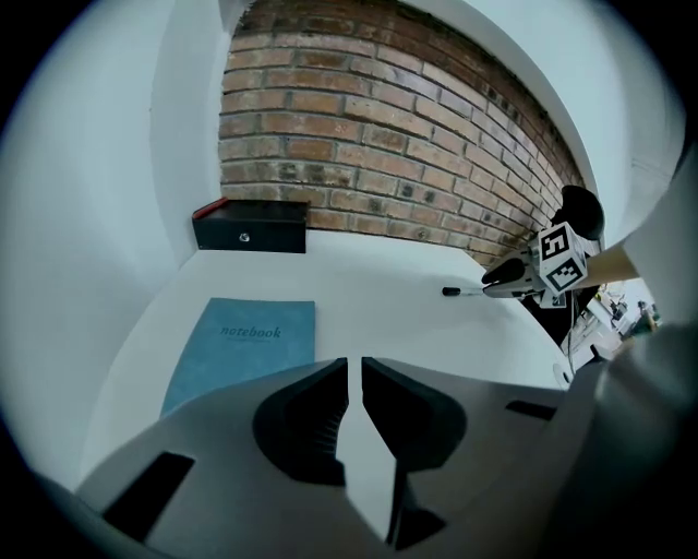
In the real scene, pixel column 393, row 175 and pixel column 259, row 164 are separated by 34.3 centimeters, point to point.
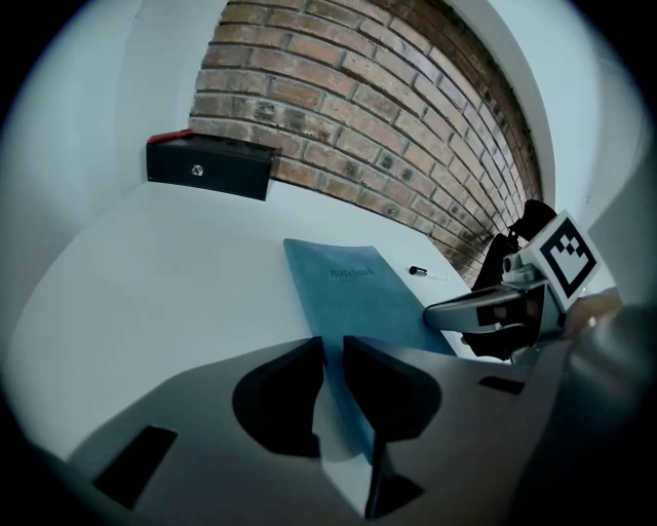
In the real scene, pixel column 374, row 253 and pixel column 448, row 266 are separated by 34.4 centimeters, point to point.
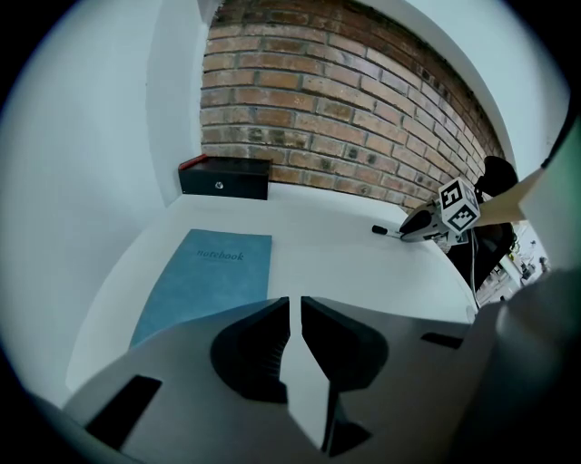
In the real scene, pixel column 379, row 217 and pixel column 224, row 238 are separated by 42.6 centimeters, point to point.
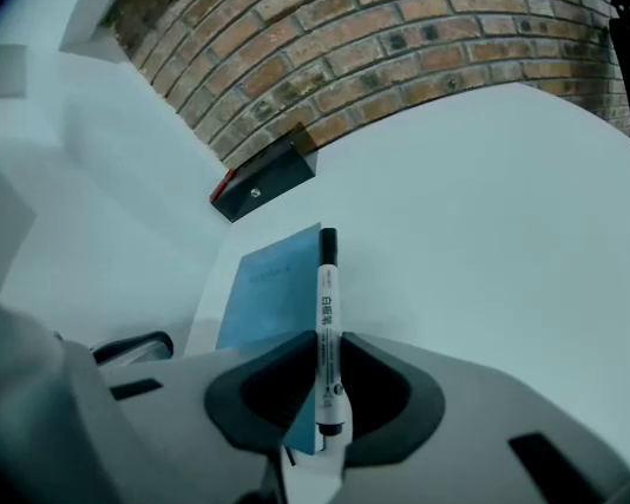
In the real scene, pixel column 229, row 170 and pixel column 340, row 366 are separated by 51.5 centimeters, point to point.
